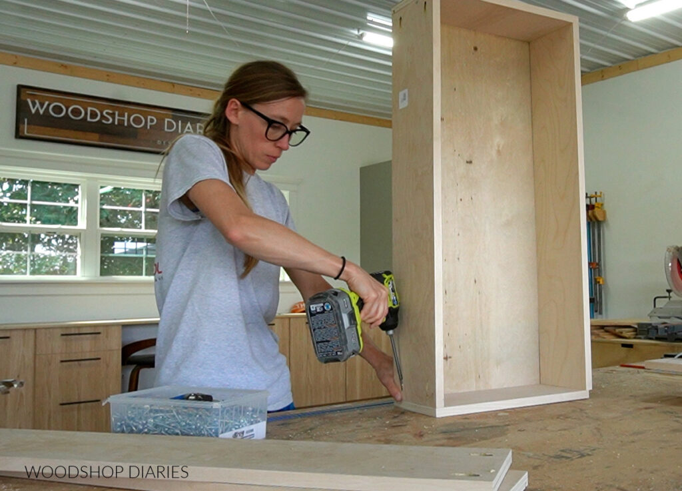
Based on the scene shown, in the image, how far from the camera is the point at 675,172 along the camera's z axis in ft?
16.3

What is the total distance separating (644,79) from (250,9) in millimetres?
3263

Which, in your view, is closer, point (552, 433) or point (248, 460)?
point (248, 460)

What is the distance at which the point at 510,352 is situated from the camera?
1915 mm

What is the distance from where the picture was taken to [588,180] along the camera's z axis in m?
5.60

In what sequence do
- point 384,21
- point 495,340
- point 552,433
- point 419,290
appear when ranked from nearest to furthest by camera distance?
point 552,433, point 419,290, point 495,340, point 384,21

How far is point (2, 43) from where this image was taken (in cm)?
455

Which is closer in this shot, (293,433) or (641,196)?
(293,433)

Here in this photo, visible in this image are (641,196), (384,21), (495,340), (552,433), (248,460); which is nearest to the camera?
(248,460)

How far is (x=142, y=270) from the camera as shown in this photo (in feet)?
17.6

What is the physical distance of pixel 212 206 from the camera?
1.30 m

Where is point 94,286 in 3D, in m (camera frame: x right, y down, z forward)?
(-1.92, 0.32, 4.98)

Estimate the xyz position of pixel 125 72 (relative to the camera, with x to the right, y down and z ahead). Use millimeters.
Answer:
(-1729, -1384, 5137)

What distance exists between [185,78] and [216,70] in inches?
12.9

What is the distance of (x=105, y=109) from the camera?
5023 millimetres

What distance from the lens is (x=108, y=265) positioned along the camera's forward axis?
5188 millimetres

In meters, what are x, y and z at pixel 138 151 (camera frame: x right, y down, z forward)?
(-1.65, -0.77, 5.22)

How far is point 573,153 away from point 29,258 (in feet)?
14.1

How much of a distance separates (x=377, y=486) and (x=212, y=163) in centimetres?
78

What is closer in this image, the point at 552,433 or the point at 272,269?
the point at 552,433

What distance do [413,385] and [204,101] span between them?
4507 mm

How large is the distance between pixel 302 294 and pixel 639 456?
960mm

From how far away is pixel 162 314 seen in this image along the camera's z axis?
4.78 ft
